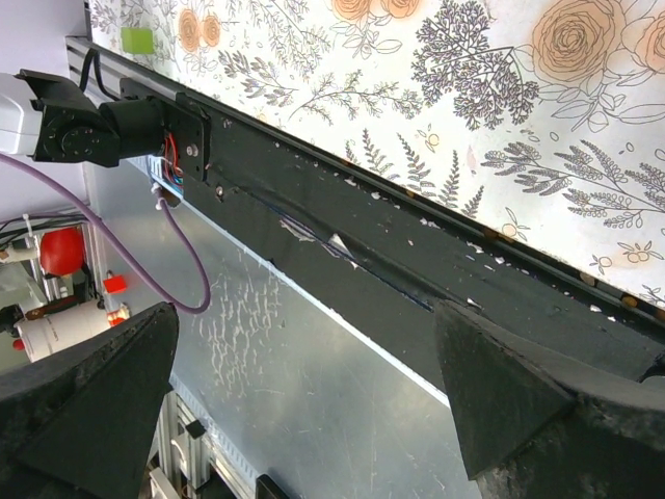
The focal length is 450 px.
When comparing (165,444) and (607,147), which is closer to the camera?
(607,147)

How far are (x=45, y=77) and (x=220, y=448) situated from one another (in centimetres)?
55.4

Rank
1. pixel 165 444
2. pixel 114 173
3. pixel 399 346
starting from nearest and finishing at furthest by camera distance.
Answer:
pixel 399 346 → pixel 114 173 → pixel 165 444

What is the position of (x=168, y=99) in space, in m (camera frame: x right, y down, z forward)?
(-0.186, -0.170, 0.499)

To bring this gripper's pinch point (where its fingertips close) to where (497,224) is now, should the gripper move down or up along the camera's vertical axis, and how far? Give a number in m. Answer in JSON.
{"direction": "up", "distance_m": 0.035}

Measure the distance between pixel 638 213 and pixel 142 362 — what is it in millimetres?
232

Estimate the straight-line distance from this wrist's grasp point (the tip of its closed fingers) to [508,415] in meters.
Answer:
0.07

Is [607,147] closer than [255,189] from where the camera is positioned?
Yes

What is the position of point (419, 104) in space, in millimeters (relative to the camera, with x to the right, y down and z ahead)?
(55, -92, 291)

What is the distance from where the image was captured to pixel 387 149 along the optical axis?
0.32 meters

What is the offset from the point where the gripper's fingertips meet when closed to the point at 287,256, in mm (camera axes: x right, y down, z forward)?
(-34, -14, 277)

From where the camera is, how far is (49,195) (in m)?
0.76

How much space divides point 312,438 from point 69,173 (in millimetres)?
626

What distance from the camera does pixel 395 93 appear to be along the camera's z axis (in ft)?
0.99

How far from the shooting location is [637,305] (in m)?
0.24

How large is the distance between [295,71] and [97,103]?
442 millimetres

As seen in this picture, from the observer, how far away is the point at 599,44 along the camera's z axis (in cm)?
21.8

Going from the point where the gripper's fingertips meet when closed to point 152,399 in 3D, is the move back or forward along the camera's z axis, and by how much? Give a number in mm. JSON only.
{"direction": "back", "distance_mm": 27}

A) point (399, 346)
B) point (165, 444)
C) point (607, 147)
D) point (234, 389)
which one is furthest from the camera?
point (165, 444)

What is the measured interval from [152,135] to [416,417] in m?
0.40

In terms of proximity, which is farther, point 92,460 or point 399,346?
point 399,346

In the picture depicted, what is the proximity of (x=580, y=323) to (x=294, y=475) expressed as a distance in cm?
40.8

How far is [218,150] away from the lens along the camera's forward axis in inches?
18.07

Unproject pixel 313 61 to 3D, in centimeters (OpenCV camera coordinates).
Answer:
(-1.5, -14.2, 34.1)

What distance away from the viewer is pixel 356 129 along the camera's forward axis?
33.0 centimetres

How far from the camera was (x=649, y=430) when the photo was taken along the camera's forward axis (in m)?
0.06

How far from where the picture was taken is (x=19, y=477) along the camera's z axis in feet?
0.21
